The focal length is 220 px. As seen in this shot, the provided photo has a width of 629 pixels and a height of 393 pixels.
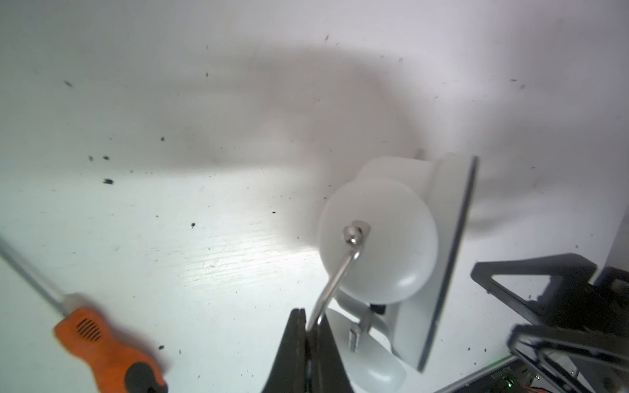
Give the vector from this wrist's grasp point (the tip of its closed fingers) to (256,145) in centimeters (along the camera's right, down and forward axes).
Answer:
(-3.6, -8.1, 5.2)

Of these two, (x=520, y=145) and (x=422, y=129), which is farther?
(x=520, y=145)

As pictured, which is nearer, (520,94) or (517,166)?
(520,94)

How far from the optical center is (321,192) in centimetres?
17.2

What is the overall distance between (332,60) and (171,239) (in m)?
0.155

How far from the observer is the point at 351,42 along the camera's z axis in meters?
0.151

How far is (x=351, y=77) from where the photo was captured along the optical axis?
157 mm

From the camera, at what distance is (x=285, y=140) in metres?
0.153

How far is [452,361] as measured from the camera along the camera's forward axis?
307 mm

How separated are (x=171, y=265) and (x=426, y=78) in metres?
0.231

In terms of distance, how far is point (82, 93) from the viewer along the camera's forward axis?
11.3 cm

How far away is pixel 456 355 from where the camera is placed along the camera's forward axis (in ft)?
1.011

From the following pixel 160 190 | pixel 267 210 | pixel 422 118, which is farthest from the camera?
pixel 422 118

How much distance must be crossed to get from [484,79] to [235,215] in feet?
0.786

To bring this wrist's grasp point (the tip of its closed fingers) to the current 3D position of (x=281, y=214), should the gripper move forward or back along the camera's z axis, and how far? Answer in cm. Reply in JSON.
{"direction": "forward", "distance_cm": 7.1}

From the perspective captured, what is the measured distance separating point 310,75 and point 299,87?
0.011m

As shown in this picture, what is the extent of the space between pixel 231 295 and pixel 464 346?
1.096 ft

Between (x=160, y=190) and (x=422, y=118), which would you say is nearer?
(x=160, y=190)

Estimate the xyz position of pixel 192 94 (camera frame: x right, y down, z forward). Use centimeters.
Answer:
(-6.9, -5.4, 12.9)

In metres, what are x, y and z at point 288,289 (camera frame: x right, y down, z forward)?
(-0.019, 0.075, 0.186)

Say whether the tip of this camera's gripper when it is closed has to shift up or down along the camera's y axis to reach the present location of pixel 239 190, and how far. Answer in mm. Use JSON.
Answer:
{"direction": "up", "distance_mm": 53}

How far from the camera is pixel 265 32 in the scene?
0.133 metres

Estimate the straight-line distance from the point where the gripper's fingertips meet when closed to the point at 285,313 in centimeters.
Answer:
10.9

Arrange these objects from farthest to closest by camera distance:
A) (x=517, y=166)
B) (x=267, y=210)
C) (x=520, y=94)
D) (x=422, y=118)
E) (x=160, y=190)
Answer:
1. (x=517, y=166)
2. (x=520, y=94)
3. (x=422, y=118)
4. (x=267, y=210)
5. (x=160, y=190)

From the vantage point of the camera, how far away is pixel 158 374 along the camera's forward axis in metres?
0.155

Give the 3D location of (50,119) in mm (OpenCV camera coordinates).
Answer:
(-133, -36, 112)

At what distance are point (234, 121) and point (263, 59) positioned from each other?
0.040 m
